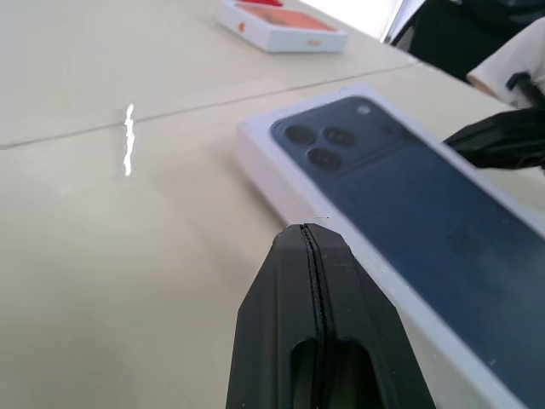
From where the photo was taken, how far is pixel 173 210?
0.534 ft

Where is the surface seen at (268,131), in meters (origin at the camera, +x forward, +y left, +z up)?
(0.161, 0.002, 0.036)

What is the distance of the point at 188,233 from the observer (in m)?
0.155

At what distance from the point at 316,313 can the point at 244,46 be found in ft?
1.269

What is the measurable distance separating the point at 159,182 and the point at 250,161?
0.050 m

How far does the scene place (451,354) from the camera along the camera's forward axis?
103 mm

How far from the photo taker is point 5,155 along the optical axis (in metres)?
0.159

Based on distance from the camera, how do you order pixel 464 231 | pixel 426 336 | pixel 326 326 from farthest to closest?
1. pixel 464 231
2. pixel 426 336
3. pixel 326 326

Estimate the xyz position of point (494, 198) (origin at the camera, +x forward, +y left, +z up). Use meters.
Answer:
(0.159, -0.107, 0.004)

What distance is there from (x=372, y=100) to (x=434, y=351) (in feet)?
0.462

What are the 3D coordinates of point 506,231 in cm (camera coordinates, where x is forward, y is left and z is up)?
(14.6, -10.4, -1.1)

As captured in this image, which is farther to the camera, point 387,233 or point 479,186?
point 479,186

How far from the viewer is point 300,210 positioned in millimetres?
143

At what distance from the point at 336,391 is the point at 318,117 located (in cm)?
13.8

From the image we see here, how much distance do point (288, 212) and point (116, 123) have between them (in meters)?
0.128

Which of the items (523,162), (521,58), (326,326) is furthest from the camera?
(521,58)

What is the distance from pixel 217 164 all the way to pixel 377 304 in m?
0.152

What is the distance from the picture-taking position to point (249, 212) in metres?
0.176

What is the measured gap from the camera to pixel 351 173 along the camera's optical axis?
0.493 feet

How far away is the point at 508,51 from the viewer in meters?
0.840

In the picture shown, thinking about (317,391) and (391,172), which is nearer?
(317,391)

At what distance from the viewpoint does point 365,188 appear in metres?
0.146
